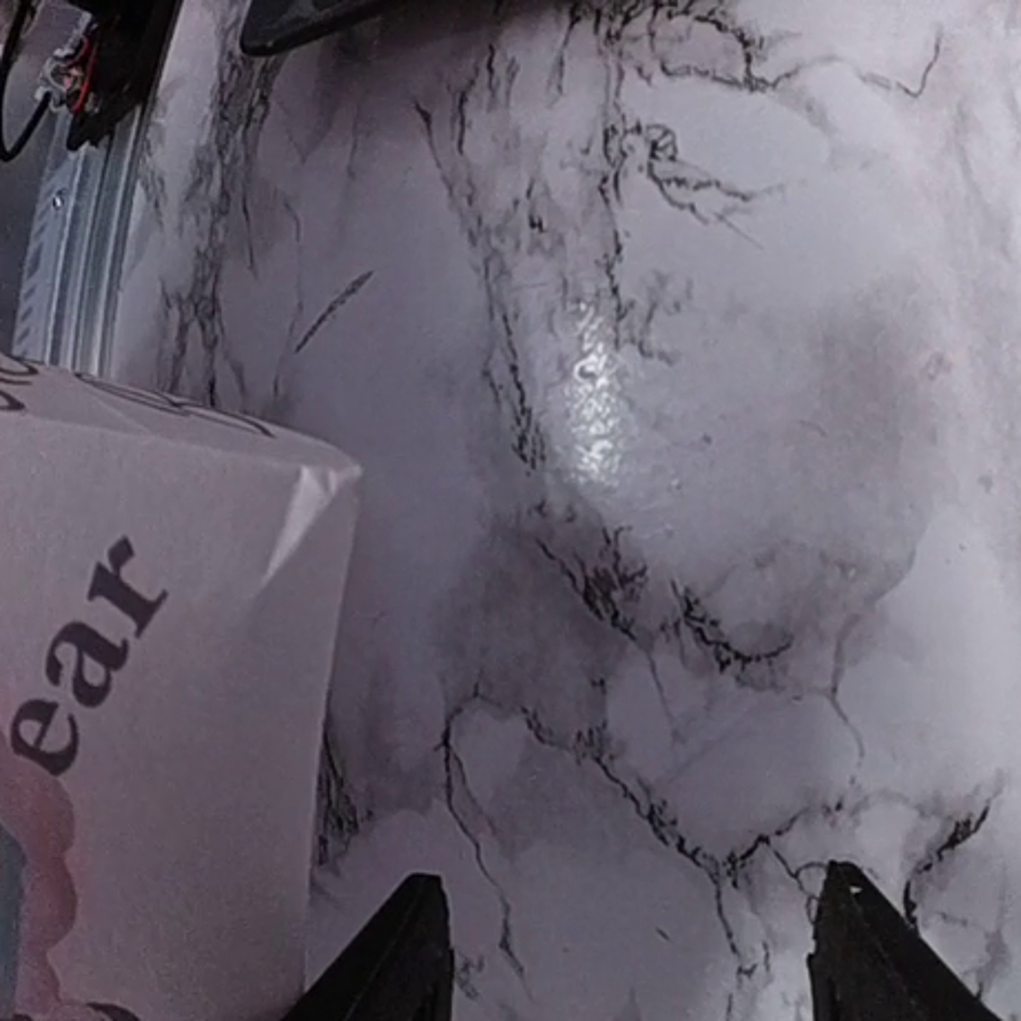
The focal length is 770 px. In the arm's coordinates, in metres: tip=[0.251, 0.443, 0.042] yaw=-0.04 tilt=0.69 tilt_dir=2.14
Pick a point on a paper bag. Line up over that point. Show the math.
Paper bag: at (142, 548)
Where the gripper would land: (706, 850)
Gap right in the image ≈ -0.012 m
Gap up in the image ≈ 0.047 m
Image right, in the arm's axes = (cos(yaw), sin(yaw)) = (cos(-0.04), sin(-0.04)) = (0.999, -0.040)
Image up, in the arm's axes = (-sin(yaw), cos(yaw)) = (0.040, 0.999)
Move = gap right * image right + gap up * image up = -0.012 * (0.999, -0.040) + 0.047 * (0.040, 0.999) = (-0.010, 0.047) m
Target = tip + move = (0.251, 0.443) + (-0.010, 0.047) = (0.241, 0.490) m
Length of the move = sqrt((-0.010)^2 + 0.047^2) = 0.048 m
Lined up to begin with (within 0.02 m)? 0.048 >= 0.02, so no
